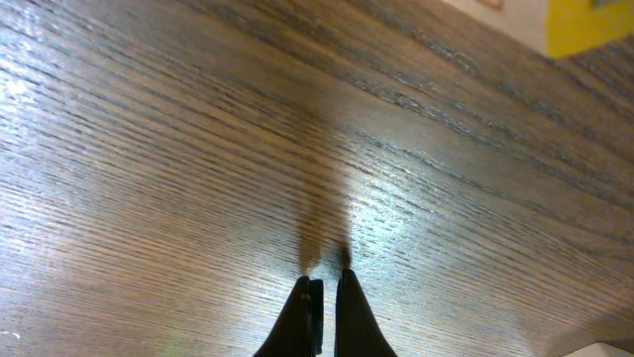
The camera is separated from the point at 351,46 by 5.8 cm.
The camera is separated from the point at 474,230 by 8.9 cm.
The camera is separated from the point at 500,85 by 6.3 cm.
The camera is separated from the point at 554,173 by 7.7 cm.
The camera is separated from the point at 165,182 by 7.6 cm.
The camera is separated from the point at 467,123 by 6.8 cm.
